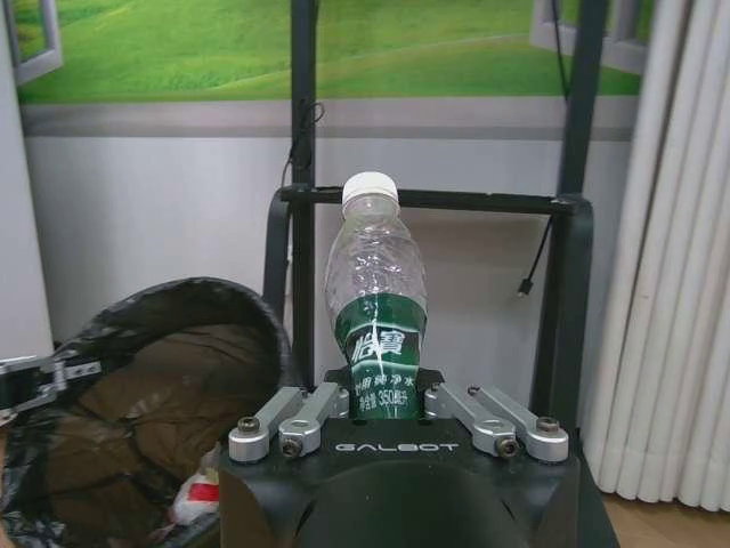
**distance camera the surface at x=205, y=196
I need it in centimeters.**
It's about 115.7 cm away.

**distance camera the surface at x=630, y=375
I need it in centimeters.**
It's about 82.5 cm away.

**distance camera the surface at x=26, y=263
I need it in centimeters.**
It's about 100.6 cm away.

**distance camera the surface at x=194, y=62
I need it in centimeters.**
It's about 108.0 cm away.

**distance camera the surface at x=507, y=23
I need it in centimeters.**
It's about 88.2 cm away.

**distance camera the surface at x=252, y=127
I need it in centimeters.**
It's about 107.7 cm away.

